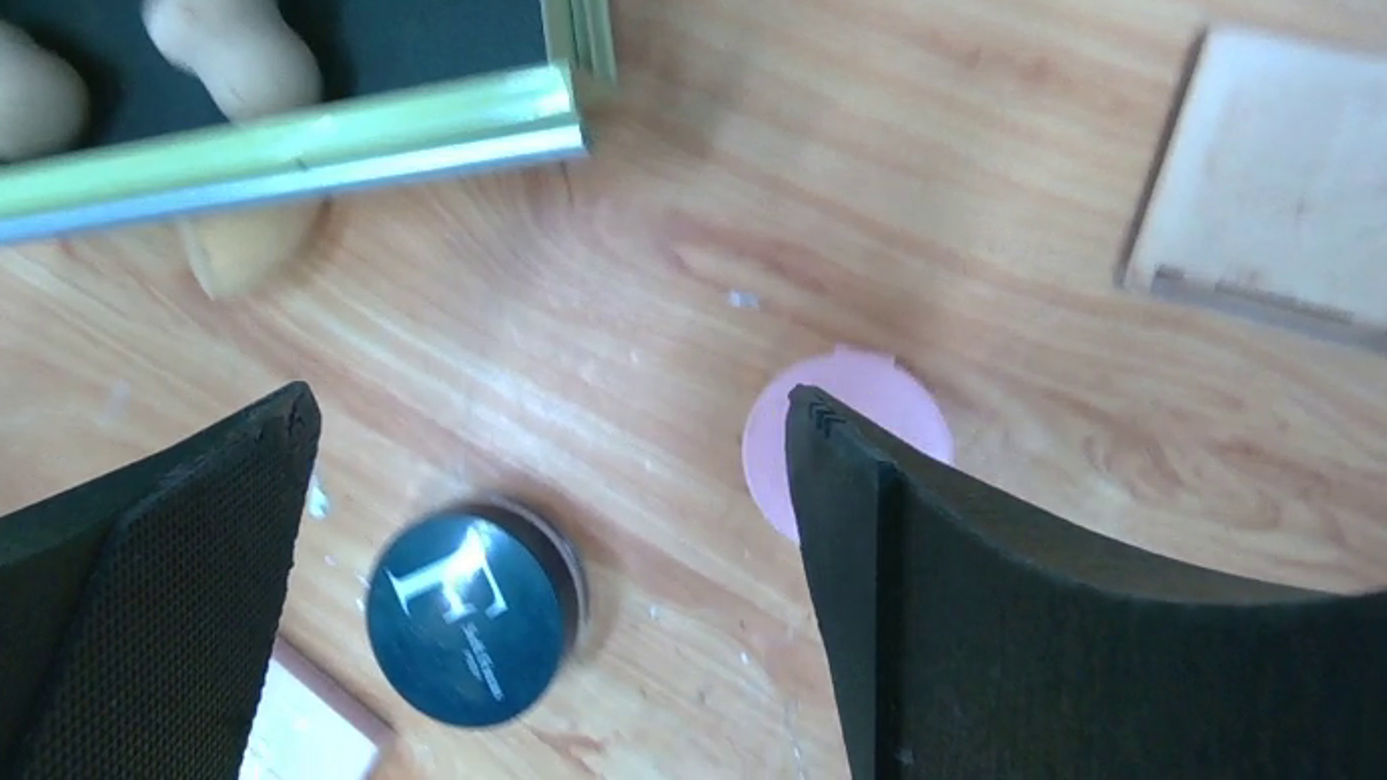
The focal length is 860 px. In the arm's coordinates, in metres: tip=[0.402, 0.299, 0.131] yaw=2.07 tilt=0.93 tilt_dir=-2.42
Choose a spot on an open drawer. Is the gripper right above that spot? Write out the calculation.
Open drawer: at (227, 169)
Where the gripper would land: (678, 372)
Error right in the image ≈ -0.105 m
Error up in the image ≈ 0.055 m
Image right, in the arm's axes = (cos(yaw), sin(yaw)) = (cos(2.07), sin(2.07)) = (-0.479, 0.878)
Image up, in the arm's axes = (-sin(yaw), cos(yaw)) = (-0.878, -0.479)
Move = error right × image right + error up × image up = -0.105 × (-0.479, 0.878) + 0.055 × (-0.878, -0.479) = (0.002, -0.119) m
Target = tip + move = (0.402, 0.299) + (0.002, -0.119) = (0.404, 0.180) m
Distance to move = √(0.002² + (-0.119)²) = 0.119 m
Lined up (within 0.02 m)? 0.119 ≥ 0.02, so no
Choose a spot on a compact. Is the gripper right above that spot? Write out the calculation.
Compact: at (472, 610)
Where the gripper would land: (678, 372)
Error right in the image ≈ -0.055 m
Error up in the image ≈ -0.068 m
Image right, in the arm's axes = (cos(yaw), sin(yaw)) = (cos(2.07), sin(2.07)) = (-0.479, 0.878)
Image up, in the arm's axes = (-sin(yaw), cos(yaw)) = (-0.878, -0.479)
Move = error right × image right + error up × image up = -0.055 × (-0.479, 0.878) + (-0.068) × (-0.878, -0.479) = (0.086, -0.016) m
Target = tip + move = (0.402, 0.299) + (0.086, -0.016) = (0.488, 0.283) m
Distance to move = √(0.086² + (-0.016)²) = 0.087 m
Lined up (within 0.02 m)? 0.087 ≥ 0.02, so no
